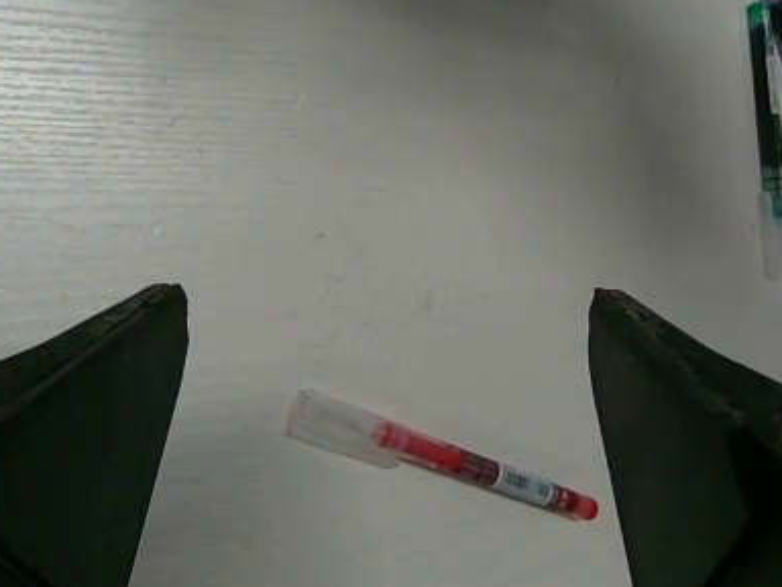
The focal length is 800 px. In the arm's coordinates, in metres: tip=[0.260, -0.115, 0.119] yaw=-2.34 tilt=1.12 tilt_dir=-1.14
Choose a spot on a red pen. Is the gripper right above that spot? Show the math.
Red pen: at (320, 420)
Going straight down, the gripper lands at: (176, 304)
Gap right in the picture ≈ 0.049 m
Gap up in the picture ≈ -0.038 m
Picture right, in the arm's axes = (cos(yaw), sin(yaw)) = (cos(-2.34), sin(-2.34)) = (-0.696, -0.718)
Picture up, in the arm's axes = (-sin(yaw), cos(yaw)) = (0.718, -0.696)
Move = gap right × picture right + gap up × picture up = 0.049 × (-0.696, -0.718) + (-0.038) × (0.718, -0.696) = (-0.061, -0.009) m
New position = tip + move = (0.260, -0.115) + (-0.061, -0.009) = (0.199, -0.124) m
Distance to move = √((-0.061)² + (-0.009)²) = 0.062 m
Lined up (within 0.02 m)? 0.062 ≥ 0.02, so no
